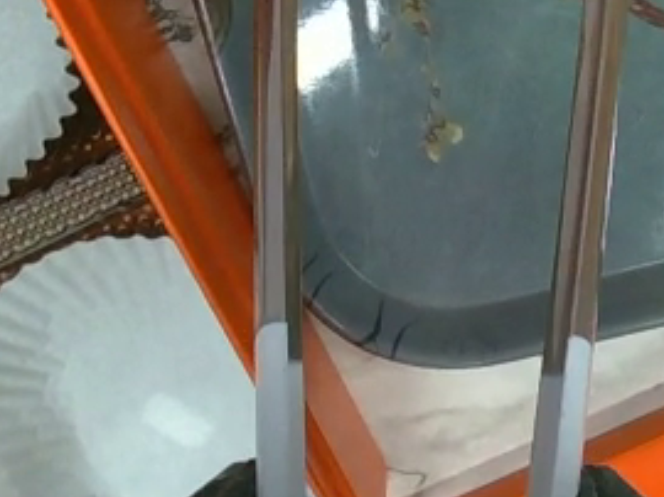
- For this image, determine the depth of pixel 628,414.
A: 25.0cm
B: 17.5cm
- A
- How far away from the viewer does pixel 45,271 sit?
A: 14.9cm
B: 23.8cm
- B
- Where along the depth axis is pixel 635,372, counting from the camera?
A: 42.8cm
B: 24.7cm
C: 14.3cm
- B
- Estimate how far from the lens pixel 451,234 is.
A: 23.9cm
B: 49.8cm
- A
- For the log: distance between pixel 45,271 and pixel 628,414?
A: 15.1cm
B: 37.6cm
C: 23.8cm
- A
